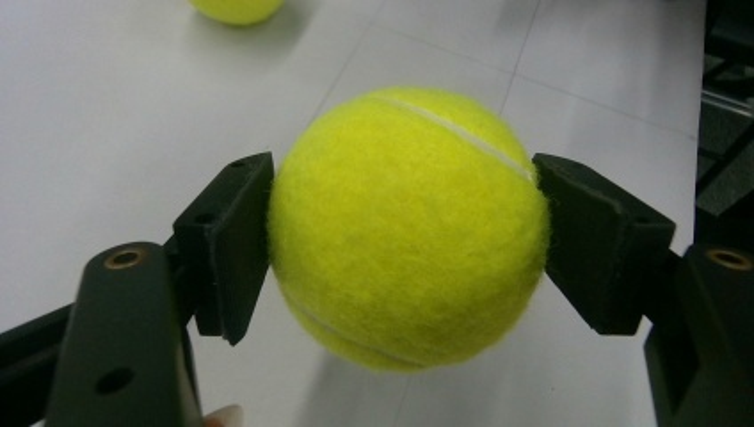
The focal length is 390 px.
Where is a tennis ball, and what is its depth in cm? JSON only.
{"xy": [409, 230], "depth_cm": 6.2}
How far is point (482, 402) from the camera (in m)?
0.153
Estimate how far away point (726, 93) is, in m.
1.073
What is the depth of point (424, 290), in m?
0.063
